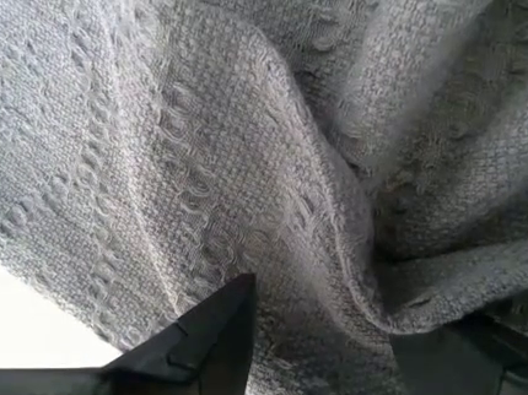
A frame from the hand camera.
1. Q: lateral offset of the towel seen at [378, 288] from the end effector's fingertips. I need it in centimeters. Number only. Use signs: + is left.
-1.0
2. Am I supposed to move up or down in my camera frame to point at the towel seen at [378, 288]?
up
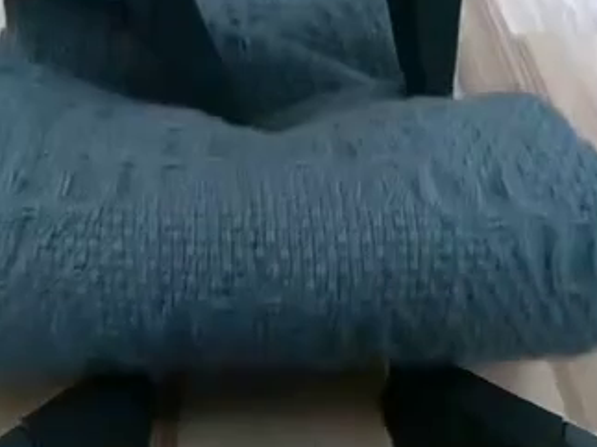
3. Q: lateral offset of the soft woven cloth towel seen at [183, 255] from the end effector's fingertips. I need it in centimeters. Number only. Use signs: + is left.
1.6
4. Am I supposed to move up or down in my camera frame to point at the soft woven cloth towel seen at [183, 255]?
up
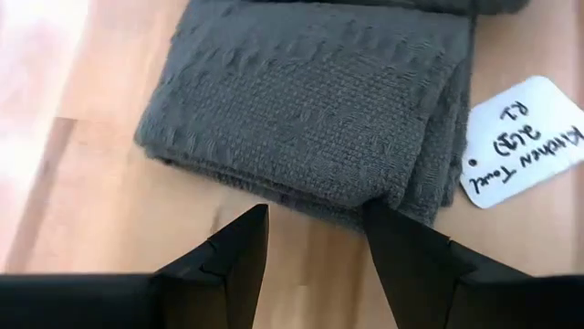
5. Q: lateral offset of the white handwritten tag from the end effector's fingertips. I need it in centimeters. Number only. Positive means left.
-8.1
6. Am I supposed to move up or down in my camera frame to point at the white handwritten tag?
up
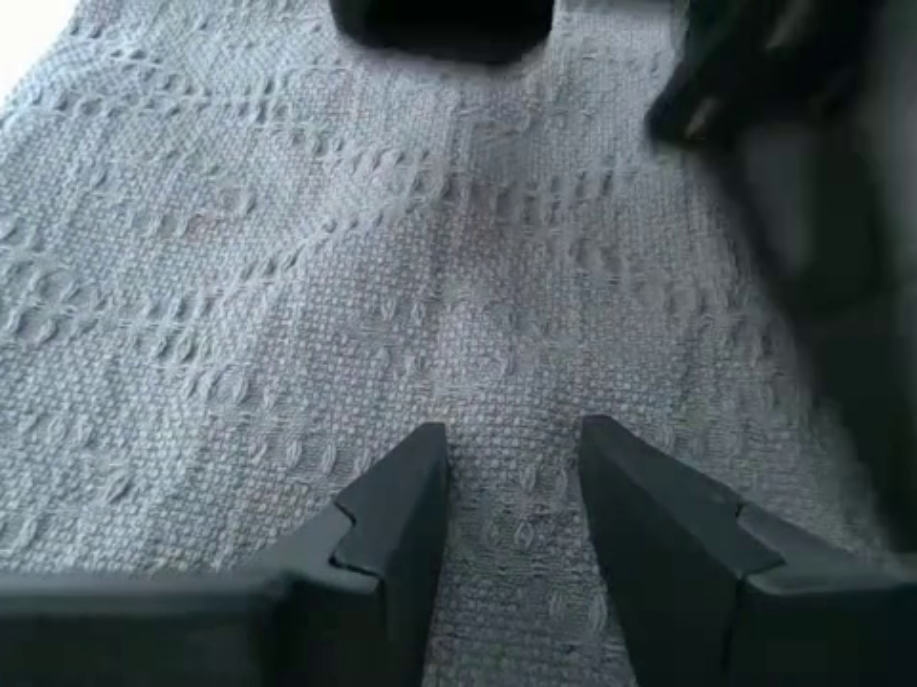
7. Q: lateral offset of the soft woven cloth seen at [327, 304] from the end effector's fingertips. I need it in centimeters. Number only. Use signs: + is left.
3.6
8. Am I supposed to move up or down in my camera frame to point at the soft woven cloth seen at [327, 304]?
up
